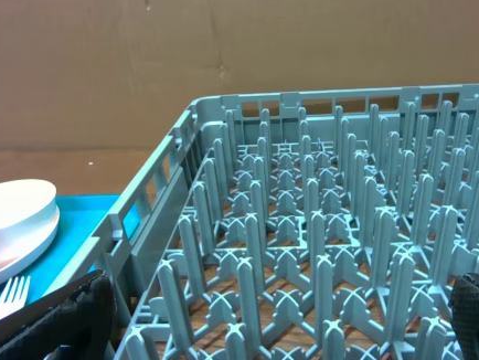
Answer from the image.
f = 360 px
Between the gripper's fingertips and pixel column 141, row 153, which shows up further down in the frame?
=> In the frame, the gripper's fingertips appear further down.
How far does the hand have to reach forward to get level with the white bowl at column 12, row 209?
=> 26.9 centimetres or so.
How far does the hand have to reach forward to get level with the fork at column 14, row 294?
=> 17.4 centimetres or so.
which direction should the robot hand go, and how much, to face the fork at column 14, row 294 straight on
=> That's 24.9 centimetres to the left and 17.9 centimetres down.
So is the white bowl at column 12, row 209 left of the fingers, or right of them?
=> Hmm, left.
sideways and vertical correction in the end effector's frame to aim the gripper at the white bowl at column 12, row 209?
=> The sideways and vertical offset from the gripper's axis to the white bowl at column 12, row 209 is 30.9 centimetres to the left and 14.7 centimetres down.
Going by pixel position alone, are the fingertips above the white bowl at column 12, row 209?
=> No.
